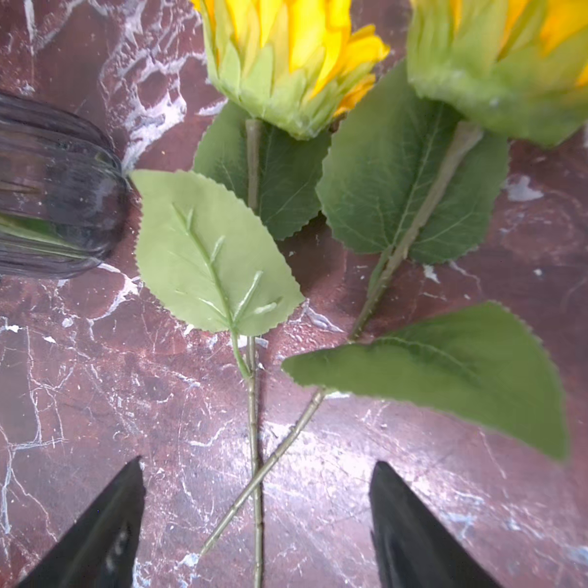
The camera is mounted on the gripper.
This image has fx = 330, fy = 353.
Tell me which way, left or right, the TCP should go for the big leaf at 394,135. Right, as far as I can tell.
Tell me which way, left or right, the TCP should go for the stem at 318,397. Right, as far as I can tell.
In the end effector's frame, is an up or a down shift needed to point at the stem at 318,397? Move the gripper down.
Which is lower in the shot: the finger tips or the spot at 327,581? In the shot, the spot at 327,581 appears lower than the finger tips.
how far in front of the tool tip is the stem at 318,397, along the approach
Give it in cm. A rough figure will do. 7 centimeters in the pointing direction.
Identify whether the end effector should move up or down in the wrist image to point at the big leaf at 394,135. Move the hand up.
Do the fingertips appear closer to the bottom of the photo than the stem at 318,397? Yes.
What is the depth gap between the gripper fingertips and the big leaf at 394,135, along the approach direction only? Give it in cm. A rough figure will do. Around 8 centimeters to go.
